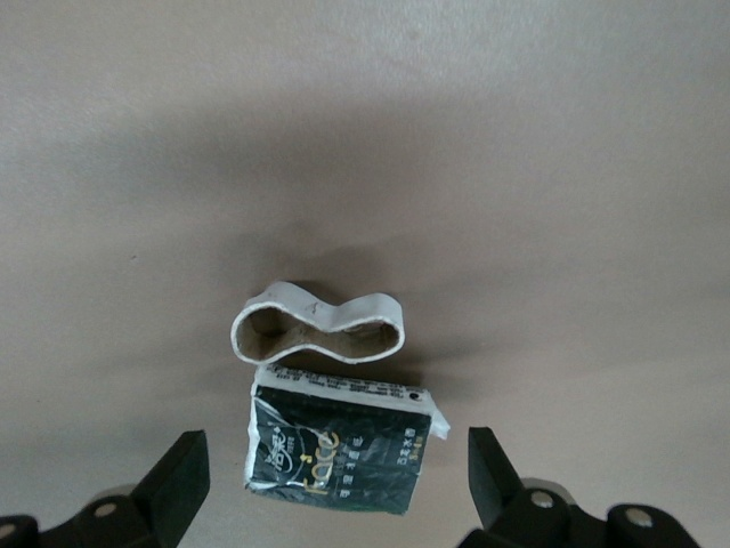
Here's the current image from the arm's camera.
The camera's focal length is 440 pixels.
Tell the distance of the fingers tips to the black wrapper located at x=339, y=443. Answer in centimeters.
1.8cm
